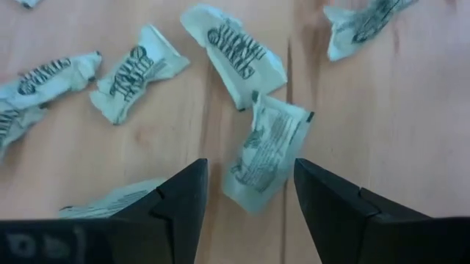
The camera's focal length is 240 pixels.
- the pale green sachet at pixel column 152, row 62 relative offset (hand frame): 5.4 cm left, 4.5 cm up and 3.7 cm forward.
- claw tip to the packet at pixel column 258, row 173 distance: 0.2 cm.
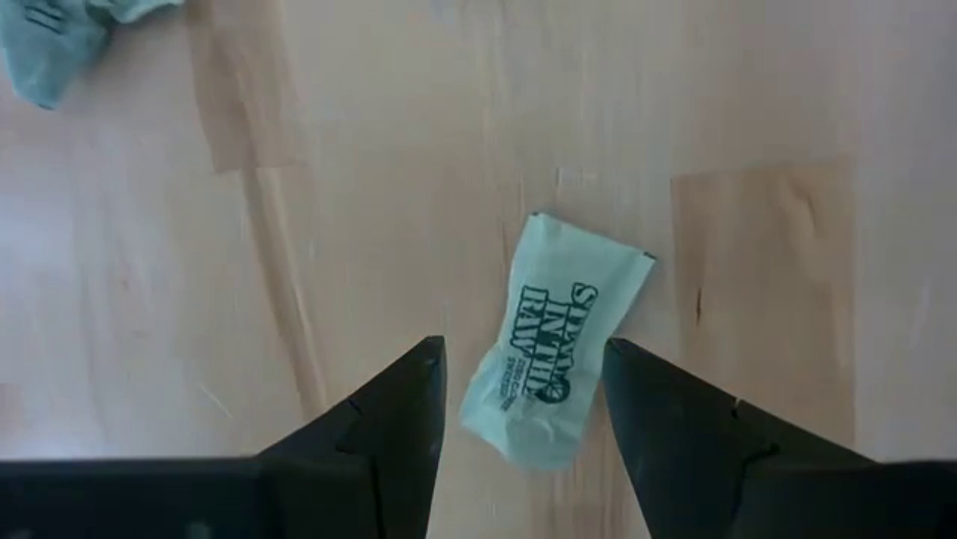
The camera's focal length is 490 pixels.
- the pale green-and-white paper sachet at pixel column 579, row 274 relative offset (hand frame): 1.3 cm right, 1.5 cm up and 1.5 cm forward.
